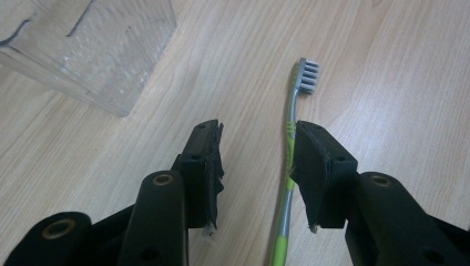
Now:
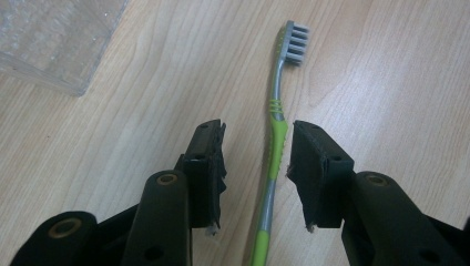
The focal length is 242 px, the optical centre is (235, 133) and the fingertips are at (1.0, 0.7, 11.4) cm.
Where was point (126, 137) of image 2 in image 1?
[162, 152]
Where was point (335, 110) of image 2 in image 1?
[343, 132]
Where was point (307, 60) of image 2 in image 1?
[318, 90]
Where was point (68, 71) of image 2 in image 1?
[117, 96]
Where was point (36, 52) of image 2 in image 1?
[92, 81]
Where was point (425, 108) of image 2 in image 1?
[422, 131]
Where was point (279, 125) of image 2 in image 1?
[293, 142]
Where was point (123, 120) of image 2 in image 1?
[160, 137]
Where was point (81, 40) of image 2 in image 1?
[127, 72]
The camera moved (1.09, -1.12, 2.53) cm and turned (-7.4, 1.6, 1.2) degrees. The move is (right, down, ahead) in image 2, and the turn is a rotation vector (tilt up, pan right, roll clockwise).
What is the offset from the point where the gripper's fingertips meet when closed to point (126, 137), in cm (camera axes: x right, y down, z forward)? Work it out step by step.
In image 1: (162, 152)
Lens distortion: small
Without the rotation = (162, 152) rotated by (7.4, -1.6, -1.2) degrees = (155, 122)
Disparity in x = 155 − 126 = 29 px
Pixels from centre = 155 − 235 = -80 px
Depth = (focal length × move right − pixels from centre × move ahead) / disparity = (242 × 1.09 − (-80) × 2.53) / 29 = (263.78 − (-202.4)) / 29 = 466.18 / 29 = 16.1 cm
Right of the camera = (x − centre x) × depth / focal length = (126 − 235) × 16.1 / 242 = -7.3 cm
Down from the camera = (y − centre y) × depth / focal length = (137 − 133) × 16.1 / 242 = 0.3 cm
From the fingertips = (right, down, depth) − fingertips = (-7.3, 0.3, 16.1) − (1.0, 0.7, 11.4) = (-8.3, -0.4, 4.7) cm
Between the fingers? no
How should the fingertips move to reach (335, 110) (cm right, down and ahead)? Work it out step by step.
In image 1: (343, 132)
Lens distortion: small
Without the rotation = (343, 132) rotated by (7.4, -1.6, -1.2) degrees = (336, 99)
Disparity in y = 99 − 110 = -11 px
Pixels from centre = 99 − 133 = -34 px
Depth = (focal length × move down − pixels from centre × move ahead) / disparity = (242 × (-1.12) − (-34) × 2.53) / (-11) = (-271.04 − (-86.02)) / (-11) = -185.02 / (-11) = 16.8 cm
Right of the camera = (x − centre x) × depth / focal length = (335 − 235) × 16.8 / 242 = 6.9 cm
Down from the camera = (y − centre y) × depth / focal length = (110 − 133) × 16.8 / 242 = -1.6 cm
From the fingertips = (right, down, depth) − fingertips = (6.9, -1.6, 16.8) − (1.0, 0.7, 11.4) = (5.9, -2.3, 5.4) cm
Between the fingers? no
